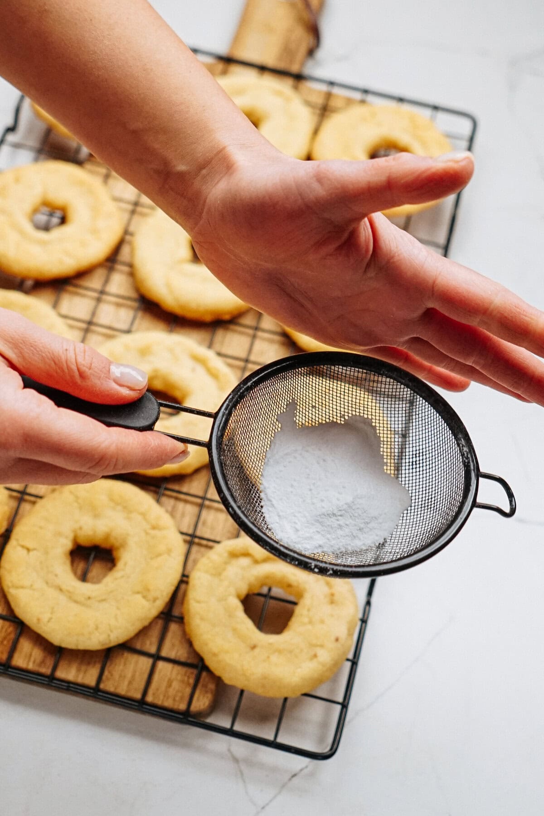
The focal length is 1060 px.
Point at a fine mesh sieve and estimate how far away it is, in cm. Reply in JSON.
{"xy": [319, 401], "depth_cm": 46.5}
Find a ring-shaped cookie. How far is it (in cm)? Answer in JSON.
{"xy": [254, 646], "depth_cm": 46.9}
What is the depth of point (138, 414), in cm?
40.4
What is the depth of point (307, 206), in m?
0.384
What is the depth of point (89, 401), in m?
0.400
